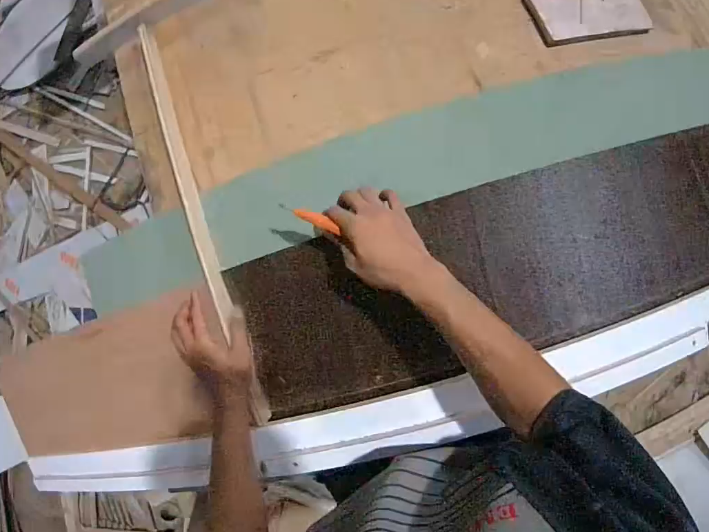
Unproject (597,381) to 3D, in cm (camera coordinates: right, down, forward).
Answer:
(31.5, 13.8, 46.5)

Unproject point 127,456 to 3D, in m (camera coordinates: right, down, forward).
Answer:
(-0.365, 0.308, 0.568)

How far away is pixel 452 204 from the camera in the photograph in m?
0.514

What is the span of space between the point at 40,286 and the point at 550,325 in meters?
1.809

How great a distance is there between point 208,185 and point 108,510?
1.705 m

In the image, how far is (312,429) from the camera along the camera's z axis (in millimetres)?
521

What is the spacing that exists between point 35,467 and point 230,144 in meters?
0.723

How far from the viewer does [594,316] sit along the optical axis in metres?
0.501

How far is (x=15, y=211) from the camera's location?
1.419 m

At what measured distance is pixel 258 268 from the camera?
55.6 cm

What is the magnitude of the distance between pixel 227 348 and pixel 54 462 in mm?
471

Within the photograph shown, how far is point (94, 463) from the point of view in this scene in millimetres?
567

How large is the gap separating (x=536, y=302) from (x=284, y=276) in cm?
33.3

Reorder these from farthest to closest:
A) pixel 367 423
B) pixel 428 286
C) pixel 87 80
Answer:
pixel 87 80 → pixel 367 423 → pixel 428 286

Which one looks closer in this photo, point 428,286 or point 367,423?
point 428,286

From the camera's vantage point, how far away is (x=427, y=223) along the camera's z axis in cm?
51.8

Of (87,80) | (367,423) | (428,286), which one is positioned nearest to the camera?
(428,286)

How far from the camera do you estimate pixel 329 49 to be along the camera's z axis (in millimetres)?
539

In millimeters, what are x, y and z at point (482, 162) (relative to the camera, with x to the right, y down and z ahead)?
(170, -137, 532)

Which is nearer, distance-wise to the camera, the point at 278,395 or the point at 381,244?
the point at 381,244

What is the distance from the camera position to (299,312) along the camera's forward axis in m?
0.556

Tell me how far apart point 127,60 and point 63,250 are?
1.181 meters

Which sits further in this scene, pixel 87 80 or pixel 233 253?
pixel 87 80
